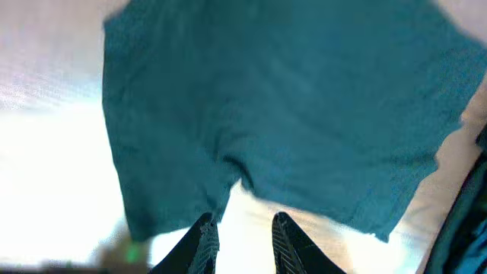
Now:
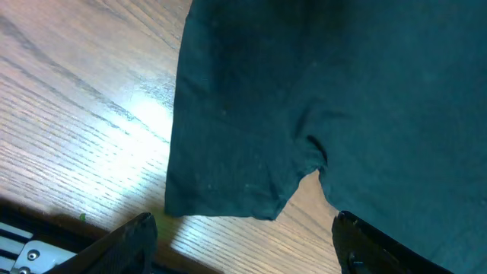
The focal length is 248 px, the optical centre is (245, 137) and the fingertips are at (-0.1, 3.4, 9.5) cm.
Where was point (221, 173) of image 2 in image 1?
[166, 201]
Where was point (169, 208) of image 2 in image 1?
[135, 238]
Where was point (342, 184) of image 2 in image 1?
[264, 181]
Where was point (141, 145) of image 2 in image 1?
[99, 200]
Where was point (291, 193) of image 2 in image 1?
[226, 200]
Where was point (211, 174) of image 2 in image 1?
[160, 204]
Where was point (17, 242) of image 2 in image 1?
out of view
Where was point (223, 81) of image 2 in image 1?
[146, 136]
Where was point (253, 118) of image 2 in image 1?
[178, 155]
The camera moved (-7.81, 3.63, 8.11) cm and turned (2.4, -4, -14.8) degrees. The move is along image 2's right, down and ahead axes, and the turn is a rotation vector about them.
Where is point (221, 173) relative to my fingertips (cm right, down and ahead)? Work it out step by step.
In image 1: (166, 201)
Lens distortion: small
Without the rotation = (166, 201) rotated by (-2.4, 4, 14.8) degrees = (169, 191)
Parallax in x = 169 − 221 = -52 px
Pixels from centre = 169 − 245 = -76 px
Depth = (focal length × move right − pixels from centre × move ahead) / parallax = (248 × (-7.81) − (-76) × 8.11) / (-52) = (-1936.88 − (-616.36)) / (-52) = -1320.52 / (-52) = 25.4 cm
Right of the camera = (x − centre x) × depth / focal length = (221 − 245) × 25.4 / 248 = -2.5 cm
Down from the camera = (y − centre y) × depth / focal length = (173 − 137) × 25.4 / 248 = 3.7 cm
From the fingertips = (right, down, depth) − fingertips = (-2.5, 3.7, 25.4) − (-0.1, 3.4, 9.5) = (-2.4, 0.3, 15.9) cm
Between the fingers? no
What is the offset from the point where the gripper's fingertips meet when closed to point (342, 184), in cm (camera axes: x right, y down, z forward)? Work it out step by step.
In image 1: (264, 181)
Lens distortion: small
Without the rotation = (264, 181) rotated by (-2.4, 4, 14.8) degrees = (268, 198)
Parallax in x = 268 − 342 = -74 px
Pixels from centre = 268 − 245 = 23 px
Depth = (focal length × move right − pixels from centre × move ahead) / parallax = (248 × (-7.81) − 23 × 8.11) / (-74) = (-1936.88 − 186.53) / (-74) = -2123.41 / (-74) = 28.7 cm
Right of the camera = (x − centre x) × depth / focal length = (342 − 245) × 28.7 / 248 = 11.2 cm
Down from the camera = (y − centre y) × depth / focal length = (184 − 137) × 28.7 / 248 = 5.4 cm
From the fingertips = (right, down, depth) − fingertips = (11.2, 5.4, 28.7) − (-0.1, 3.4, 9.5) = (11.3, 2.0, 19.2) cm
Between the fingers? no
